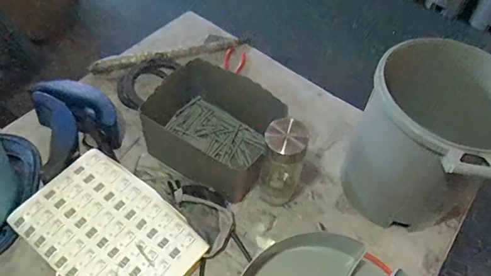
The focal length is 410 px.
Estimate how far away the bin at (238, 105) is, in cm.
78.0
